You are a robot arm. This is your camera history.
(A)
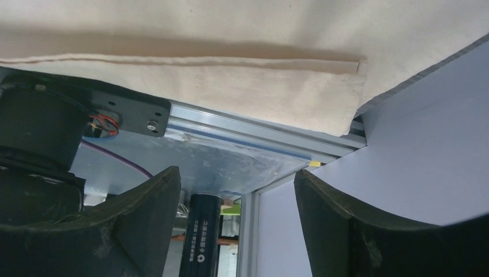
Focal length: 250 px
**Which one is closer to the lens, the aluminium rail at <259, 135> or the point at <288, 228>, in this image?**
the aluminium rail at <259, 135>

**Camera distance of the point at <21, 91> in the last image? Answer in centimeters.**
18.7 centimeters

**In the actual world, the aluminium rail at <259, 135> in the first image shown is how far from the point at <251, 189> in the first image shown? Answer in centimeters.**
23.2 centimeters

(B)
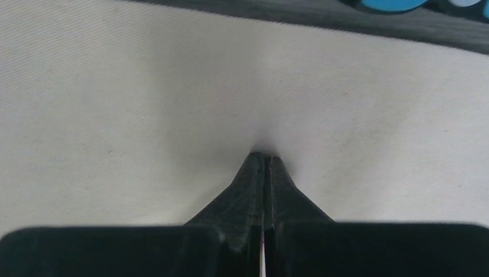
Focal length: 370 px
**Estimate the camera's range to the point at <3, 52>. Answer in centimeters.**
12.3 centimeters

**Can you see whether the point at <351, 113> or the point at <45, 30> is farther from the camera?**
the point at <351, 113>

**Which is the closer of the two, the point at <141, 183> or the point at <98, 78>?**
the point at <98, 78>

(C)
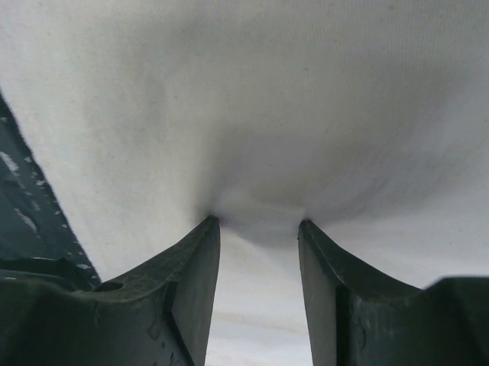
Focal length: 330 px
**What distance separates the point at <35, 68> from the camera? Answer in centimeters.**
9.3 centimeters

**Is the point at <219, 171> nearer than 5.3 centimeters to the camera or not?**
nope

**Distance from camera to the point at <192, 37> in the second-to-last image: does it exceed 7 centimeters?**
yep

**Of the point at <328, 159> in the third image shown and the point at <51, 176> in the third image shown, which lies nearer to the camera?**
the point at <328, 159> in the third image shown

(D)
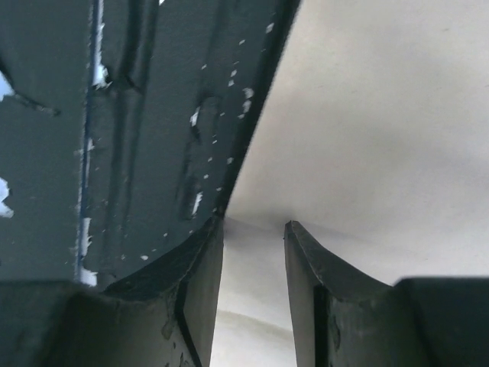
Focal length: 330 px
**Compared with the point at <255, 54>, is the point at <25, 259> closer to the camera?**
nope

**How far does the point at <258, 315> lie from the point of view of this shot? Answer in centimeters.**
17.2 centimeters

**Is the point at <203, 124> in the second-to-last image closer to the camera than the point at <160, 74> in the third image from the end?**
yep

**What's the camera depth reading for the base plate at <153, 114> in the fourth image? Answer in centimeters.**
12.8 centimeters

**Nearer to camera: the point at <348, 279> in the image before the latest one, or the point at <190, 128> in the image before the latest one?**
the point at <348, 279> in the image before the latest one

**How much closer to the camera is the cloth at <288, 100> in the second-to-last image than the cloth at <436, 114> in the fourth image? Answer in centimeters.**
2.3 centimeters

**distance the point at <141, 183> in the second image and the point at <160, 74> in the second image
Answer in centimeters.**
4.6 centimeters

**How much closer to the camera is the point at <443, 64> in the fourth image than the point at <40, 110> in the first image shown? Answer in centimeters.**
7.9 centimeters

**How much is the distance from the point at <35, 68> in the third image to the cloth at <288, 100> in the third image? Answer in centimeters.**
6.9 centimeters

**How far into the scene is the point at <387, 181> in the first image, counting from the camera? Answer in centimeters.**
24.8 centimeters

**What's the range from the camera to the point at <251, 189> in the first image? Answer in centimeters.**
48.8 centimeters

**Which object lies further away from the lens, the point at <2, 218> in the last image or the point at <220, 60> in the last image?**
the point at <2, 218> in the last image

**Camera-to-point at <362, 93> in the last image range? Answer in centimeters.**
11.6 centimeters

